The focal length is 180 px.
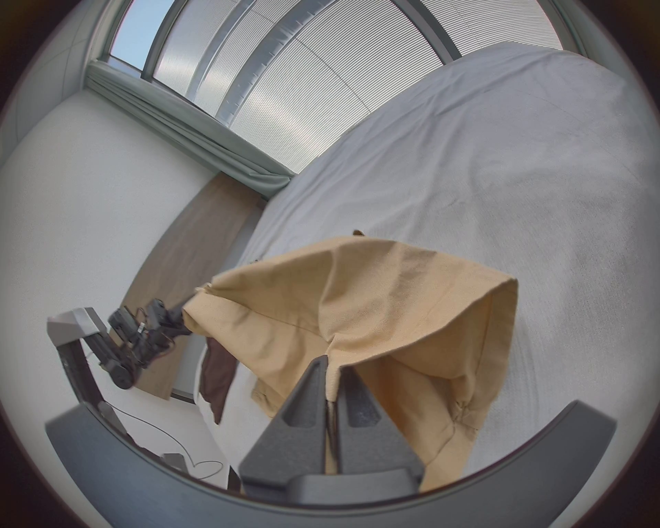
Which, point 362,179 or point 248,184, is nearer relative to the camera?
point 362,179

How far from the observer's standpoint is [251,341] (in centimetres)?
20.1

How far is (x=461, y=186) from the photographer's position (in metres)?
0.19

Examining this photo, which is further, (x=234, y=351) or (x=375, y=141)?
(x=375, y=141)

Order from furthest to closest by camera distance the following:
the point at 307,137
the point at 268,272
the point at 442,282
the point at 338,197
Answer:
the point at 307,137, the point at 338,197, the point at 268,272, the point at 442,282

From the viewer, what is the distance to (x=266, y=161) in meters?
1.12

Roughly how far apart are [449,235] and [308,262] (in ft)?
0.51

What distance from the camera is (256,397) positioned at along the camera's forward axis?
0.857 feet

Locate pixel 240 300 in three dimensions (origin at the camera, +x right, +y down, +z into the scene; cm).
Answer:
(-12.6, 5.1, 23.5)

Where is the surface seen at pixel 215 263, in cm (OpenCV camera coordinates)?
(-68.6, -0.6, 96.1)

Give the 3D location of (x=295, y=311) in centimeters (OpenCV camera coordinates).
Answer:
(-4.0, 5.4, 20.2)

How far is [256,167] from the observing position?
44.49 inches

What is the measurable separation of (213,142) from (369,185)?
126.2 cm

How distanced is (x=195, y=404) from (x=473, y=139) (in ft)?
4.14

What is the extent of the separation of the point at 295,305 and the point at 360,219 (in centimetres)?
20.1

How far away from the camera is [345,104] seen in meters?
0.86

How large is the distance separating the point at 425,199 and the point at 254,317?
28.6 centimetres

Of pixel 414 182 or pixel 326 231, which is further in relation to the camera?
pixel 326 231

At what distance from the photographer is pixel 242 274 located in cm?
21.5

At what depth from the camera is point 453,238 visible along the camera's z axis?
0.554 feet

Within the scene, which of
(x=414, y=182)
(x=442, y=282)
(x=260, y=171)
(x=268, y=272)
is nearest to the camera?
(x=442, y=282)

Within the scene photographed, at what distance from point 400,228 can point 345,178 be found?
12.46 inches

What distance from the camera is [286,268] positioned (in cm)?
18.2
